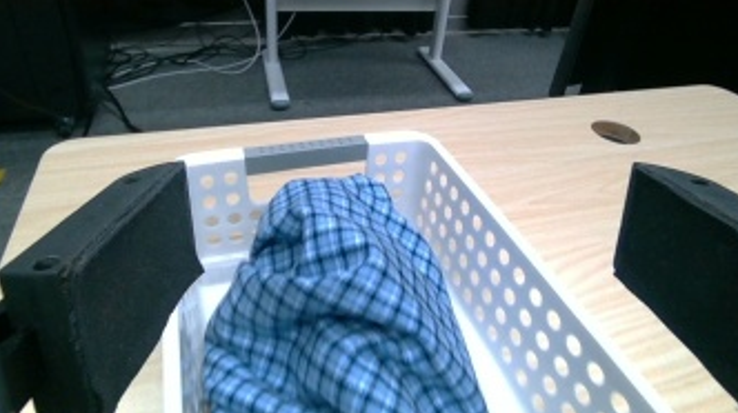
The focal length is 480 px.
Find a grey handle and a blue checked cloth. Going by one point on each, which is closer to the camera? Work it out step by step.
Grey handle: pixel (270, 158), depth ~ 30.0 cm
Blue checked cloth: pixel (336, 351), depth ~ 18.9 cm
Compare the depths: 18.9 < 30.0
Answer: blue checked cloth
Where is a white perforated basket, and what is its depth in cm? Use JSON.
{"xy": [556, 378], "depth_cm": 22.4}
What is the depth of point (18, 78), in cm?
143.0
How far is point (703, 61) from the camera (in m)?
1.244
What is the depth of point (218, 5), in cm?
216.5
